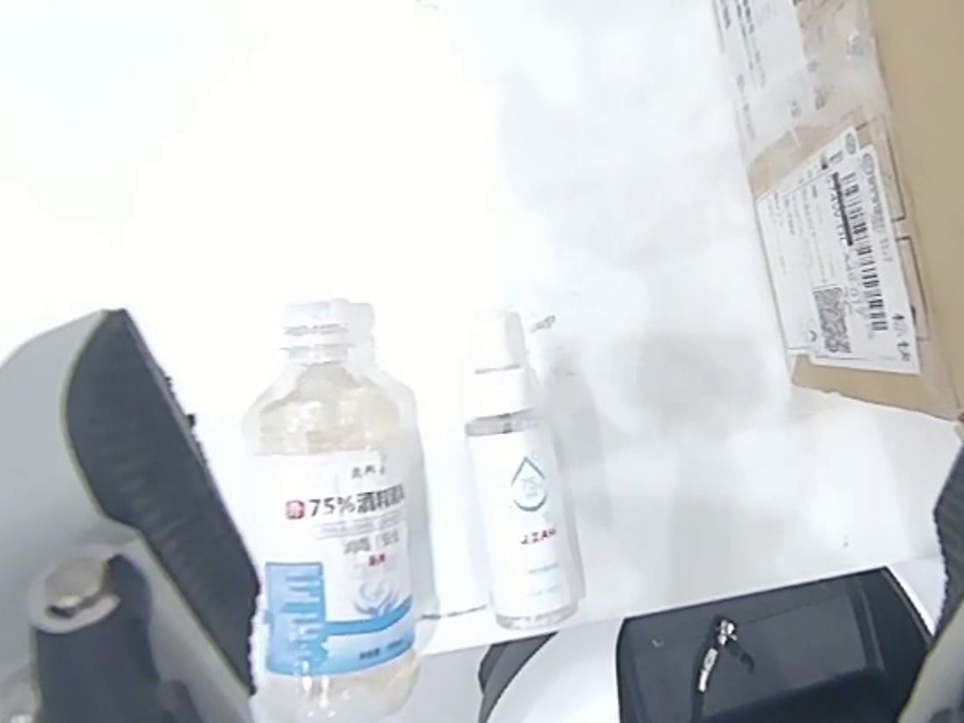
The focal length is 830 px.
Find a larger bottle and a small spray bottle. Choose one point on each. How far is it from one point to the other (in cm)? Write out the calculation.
Larger bottle: pixel (326, 434), depth: about 34.1 cm
Small spray bottle: pixel (525, 510), depth: about 36.0 cm
Offset across the image: about 8.9 cm
Depth offset = 36.0 - 34.1 = 1.9 cm
Straight-line distance = sqrt(offset across the image^2 + depth offset^2) = sqrt(8.9^2 + 1.9^2) = 9.1 cm
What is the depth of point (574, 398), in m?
0.400
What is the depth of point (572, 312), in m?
0.400
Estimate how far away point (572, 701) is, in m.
0.704
